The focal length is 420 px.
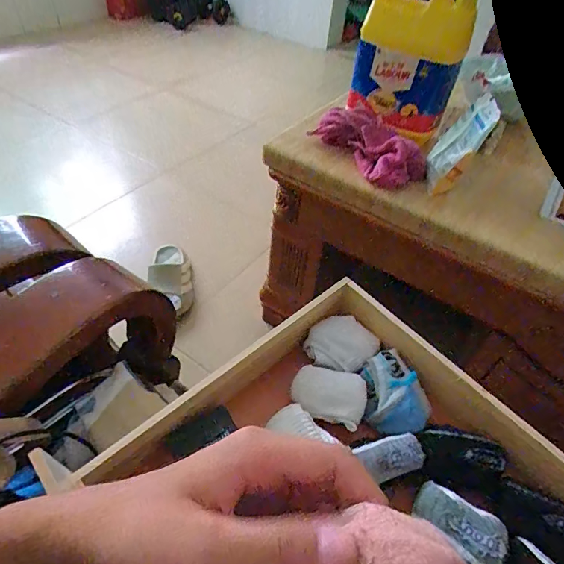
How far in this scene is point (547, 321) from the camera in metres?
0.761

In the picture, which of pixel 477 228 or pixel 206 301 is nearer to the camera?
pixel 477 228

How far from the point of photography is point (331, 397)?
486mm

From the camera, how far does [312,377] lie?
0.501 m

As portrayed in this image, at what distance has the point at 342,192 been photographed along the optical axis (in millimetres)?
852

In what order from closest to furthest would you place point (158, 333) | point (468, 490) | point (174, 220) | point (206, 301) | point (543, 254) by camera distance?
1. point (468, 490)
2. point (158, 333)
3. point (543, 254)
4. point (206, 301)
5. point (174, 220)

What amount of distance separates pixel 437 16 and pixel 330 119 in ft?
0.852

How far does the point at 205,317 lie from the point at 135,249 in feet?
1.347

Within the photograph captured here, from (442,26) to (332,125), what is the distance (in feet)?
0.857

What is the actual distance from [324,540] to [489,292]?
2.325ft

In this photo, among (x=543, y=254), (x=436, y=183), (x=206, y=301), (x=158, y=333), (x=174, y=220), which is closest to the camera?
(x=158, y=333)

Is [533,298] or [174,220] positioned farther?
[174,220]

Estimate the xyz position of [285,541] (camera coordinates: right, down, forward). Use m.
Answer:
(0.001, 0.114, 0.185)

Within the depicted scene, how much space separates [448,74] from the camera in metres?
0.799

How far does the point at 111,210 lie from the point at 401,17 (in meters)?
1.291

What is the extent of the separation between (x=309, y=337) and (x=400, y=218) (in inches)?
15.29

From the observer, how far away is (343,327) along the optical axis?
541 millimetres

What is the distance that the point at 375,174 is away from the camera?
2.630ft

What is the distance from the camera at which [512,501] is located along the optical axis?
0.430 m

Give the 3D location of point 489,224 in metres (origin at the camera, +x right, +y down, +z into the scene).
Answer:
(0.379, -0.105, 0.763)

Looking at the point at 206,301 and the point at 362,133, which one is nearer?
the point at 362,133

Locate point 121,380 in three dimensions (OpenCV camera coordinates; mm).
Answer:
(-219, 134, 571)

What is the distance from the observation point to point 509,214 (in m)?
0.792
